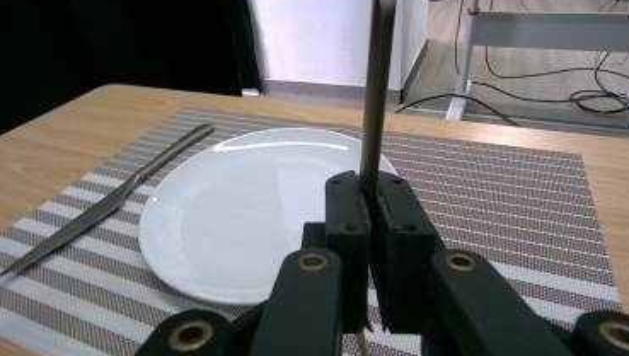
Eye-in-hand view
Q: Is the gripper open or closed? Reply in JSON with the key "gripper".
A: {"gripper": "closed"}
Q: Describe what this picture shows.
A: A black robotic gripper holds a thin metal utensil over a table set with a white plate and a knife on a striped woven placemat.
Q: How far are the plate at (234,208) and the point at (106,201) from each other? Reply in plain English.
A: Just about 4.6 in.
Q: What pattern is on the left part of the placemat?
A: Light and dark stripes
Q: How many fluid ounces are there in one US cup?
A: 8 fluid ounces
